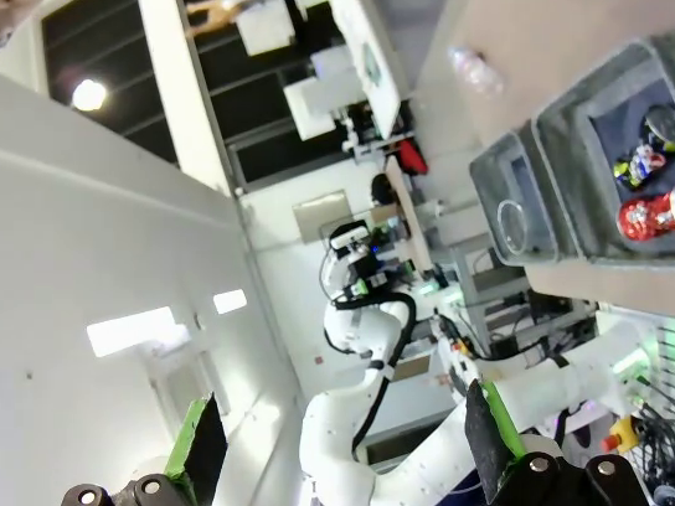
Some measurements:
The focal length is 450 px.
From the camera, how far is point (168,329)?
Looks like 302.7 centimeters.

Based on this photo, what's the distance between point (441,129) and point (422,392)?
The distance is about 317.1 centimeters.

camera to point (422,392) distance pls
535.0 centimeters from the camera.

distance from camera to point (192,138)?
581.4 centimeters or so.

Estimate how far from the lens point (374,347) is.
About 100.7 centimeters.

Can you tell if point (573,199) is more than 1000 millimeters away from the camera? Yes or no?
No

